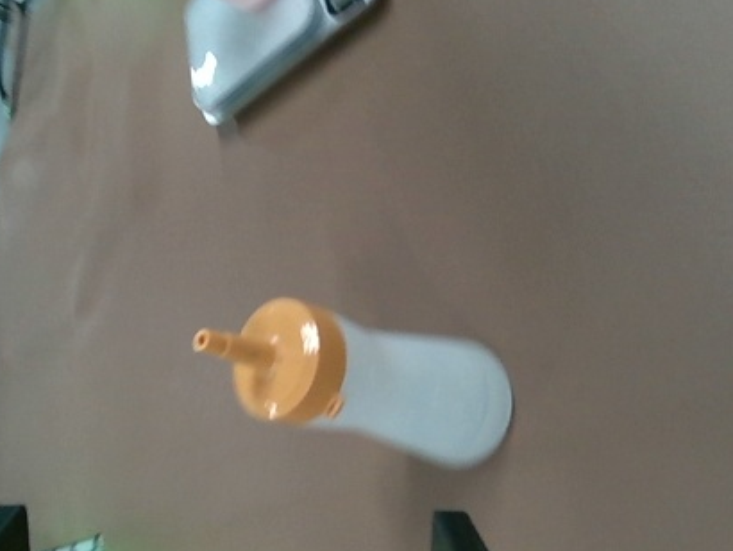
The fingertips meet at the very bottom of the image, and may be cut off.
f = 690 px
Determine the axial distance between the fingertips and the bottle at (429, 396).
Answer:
17.7 centimetres.
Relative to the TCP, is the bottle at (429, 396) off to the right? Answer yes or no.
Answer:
Yes.
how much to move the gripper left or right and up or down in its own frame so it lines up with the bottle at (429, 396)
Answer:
Right by 8.6 centimetres / down by 2.2 centimetres.
